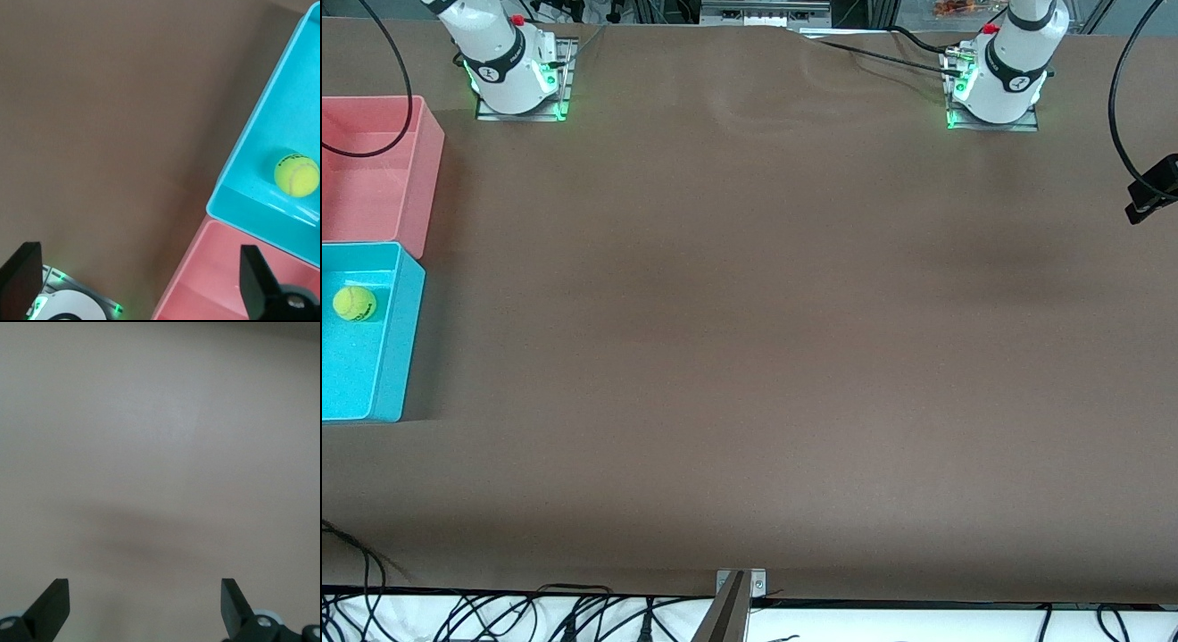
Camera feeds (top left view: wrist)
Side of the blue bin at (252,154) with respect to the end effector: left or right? right
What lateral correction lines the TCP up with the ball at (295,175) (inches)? right by 8.0 inches
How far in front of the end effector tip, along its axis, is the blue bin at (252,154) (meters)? 0.395 meters
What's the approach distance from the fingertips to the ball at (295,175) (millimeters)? 324 millimeters
